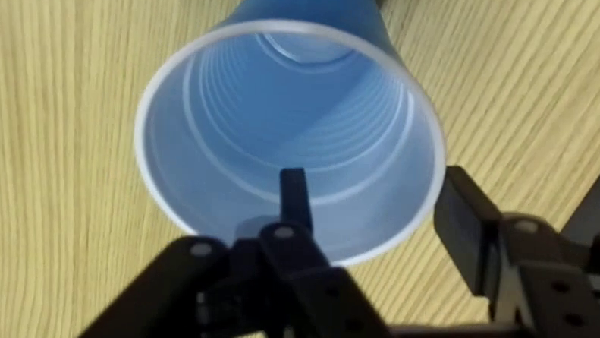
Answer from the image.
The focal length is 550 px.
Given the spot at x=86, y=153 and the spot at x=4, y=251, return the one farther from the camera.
The spot at x=4, y=251
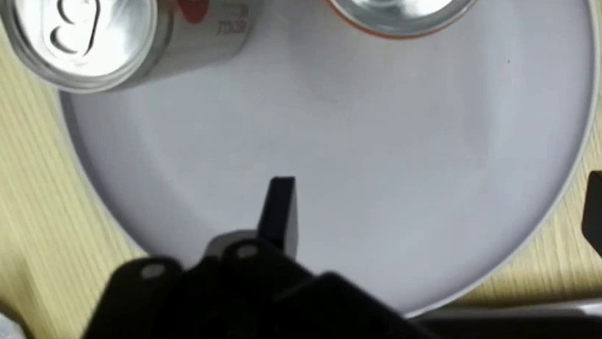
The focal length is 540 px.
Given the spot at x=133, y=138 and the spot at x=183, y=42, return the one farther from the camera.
The spot at x=133, y=138
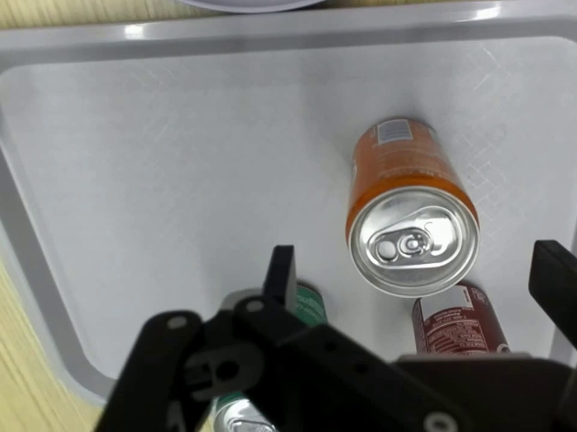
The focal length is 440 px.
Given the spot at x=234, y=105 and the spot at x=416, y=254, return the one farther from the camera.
The spot at x=234, y=105
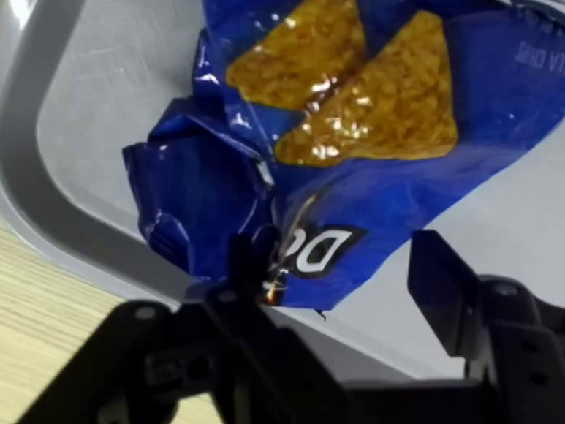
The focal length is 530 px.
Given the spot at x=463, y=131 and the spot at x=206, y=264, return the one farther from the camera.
The spot at x=206, y=264
